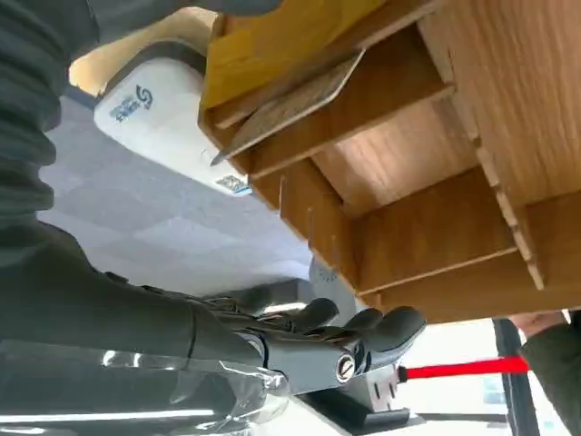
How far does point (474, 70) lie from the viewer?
16.8cm

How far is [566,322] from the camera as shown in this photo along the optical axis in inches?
27.05

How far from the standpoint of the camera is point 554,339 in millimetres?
663

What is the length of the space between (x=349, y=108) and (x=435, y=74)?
0.122 feet

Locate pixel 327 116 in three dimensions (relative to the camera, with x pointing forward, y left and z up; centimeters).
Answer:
(16.9, -1.6, 4.4)

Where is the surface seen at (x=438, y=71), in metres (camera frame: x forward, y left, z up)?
(0.138, -0.053, 0.053)

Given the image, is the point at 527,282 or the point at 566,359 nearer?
the point at 527,282

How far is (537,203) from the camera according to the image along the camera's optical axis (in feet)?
0.699

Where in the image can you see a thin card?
(292, 104)

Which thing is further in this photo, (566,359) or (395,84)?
(566,359)

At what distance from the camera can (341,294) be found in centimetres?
127.8

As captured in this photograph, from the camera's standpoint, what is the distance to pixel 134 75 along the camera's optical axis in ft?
0.700

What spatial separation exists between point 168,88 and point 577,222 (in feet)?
0.757

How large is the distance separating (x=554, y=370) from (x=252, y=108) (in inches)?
29.82

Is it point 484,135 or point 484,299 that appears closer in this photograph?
point 484,135

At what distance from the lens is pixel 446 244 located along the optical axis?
20.5 cm

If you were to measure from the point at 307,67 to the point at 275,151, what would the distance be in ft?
0.156

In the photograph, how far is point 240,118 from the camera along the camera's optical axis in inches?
6.80
